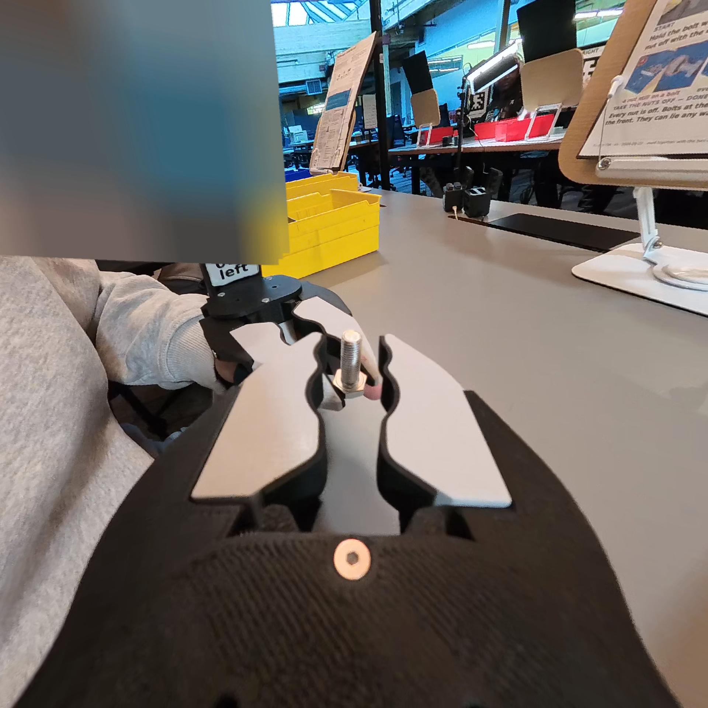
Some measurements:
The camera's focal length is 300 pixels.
Operator: Length of the straight line joining the white stand near 647,268 and the threaded shaft near 351,360?
Robot: roughly 49.8 centimeters
Operator: Length of the straight line joining the spot at 518,321 and the spot at 32,551?
Robot: roughly 44.9 centimeters
Operator: Length of the straight line joining the spot at 455,423 and the spot at 172,610?
Robot: roughly 7.0 centimeters
Operator: Length of the straight line joining the spot at 439,509 and the spot at 469,492?
Robot: roughly 0.8 centimeters
Operator: How much further from the lens than the spot at 172,610 is the spot at 32,551?
Robot: roughly 11.8 centimeters
Operator: Tell me the distance from the viewpoint to the threaded shaft near 351,360.
Robot: roughly 14.0 centimeters
